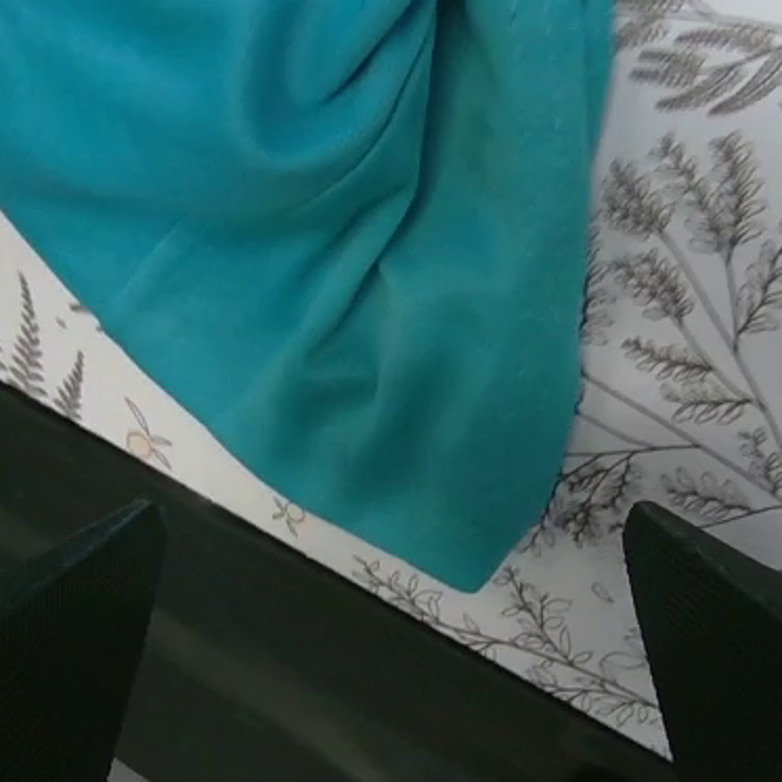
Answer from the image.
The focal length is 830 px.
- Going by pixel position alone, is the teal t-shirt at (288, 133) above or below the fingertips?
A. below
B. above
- B
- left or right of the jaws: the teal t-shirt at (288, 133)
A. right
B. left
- B
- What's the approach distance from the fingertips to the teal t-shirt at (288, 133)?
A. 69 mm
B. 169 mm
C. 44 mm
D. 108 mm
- C
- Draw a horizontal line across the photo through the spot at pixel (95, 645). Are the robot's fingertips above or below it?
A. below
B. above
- B
